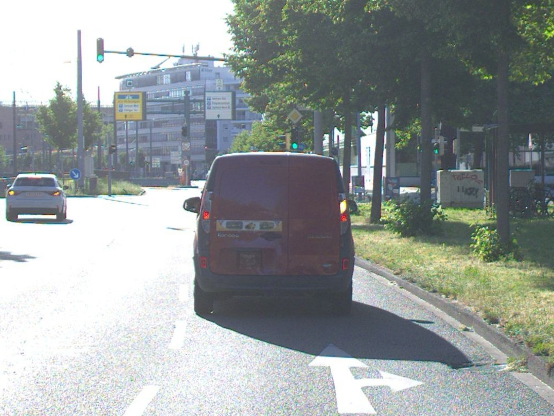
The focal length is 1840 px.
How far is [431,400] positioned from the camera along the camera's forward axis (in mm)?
13454

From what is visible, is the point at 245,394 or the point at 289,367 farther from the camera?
the point at 289,367

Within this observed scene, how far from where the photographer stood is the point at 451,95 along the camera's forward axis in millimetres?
47422

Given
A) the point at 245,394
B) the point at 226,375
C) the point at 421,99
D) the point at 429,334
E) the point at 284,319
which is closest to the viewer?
the point at 245,394

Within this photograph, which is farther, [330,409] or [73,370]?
[73,370]

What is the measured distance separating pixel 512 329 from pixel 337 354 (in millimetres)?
2102

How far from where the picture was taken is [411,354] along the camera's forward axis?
55.4 feet

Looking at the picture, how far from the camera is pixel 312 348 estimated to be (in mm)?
17176

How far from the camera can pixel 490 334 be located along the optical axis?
18.7 metres

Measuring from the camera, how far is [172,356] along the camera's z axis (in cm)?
1634

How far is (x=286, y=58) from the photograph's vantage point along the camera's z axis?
5639 cm

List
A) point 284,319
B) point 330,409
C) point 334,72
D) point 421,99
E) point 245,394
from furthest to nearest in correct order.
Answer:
point 334,72, point 421,99, point 284,319, point 245,394, point 330,409

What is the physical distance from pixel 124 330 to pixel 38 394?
5.42 metres

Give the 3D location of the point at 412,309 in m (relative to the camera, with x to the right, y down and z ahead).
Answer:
(1.66, 1.23, 22.52)

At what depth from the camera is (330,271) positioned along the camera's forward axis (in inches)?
759

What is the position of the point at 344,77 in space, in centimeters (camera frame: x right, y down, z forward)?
(187, -359, 5107)

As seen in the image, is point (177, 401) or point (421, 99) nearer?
point (177, 401)

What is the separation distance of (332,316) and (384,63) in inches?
961

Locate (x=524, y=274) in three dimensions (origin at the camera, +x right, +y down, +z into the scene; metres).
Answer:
(3.50, 0.93, 25.89)

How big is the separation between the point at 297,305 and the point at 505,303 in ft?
7.61

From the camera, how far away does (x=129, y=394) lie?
1341 cm

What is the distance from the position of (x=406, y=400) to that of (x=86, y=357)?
3.77 metres

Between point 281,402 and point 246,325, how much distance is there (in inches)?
258
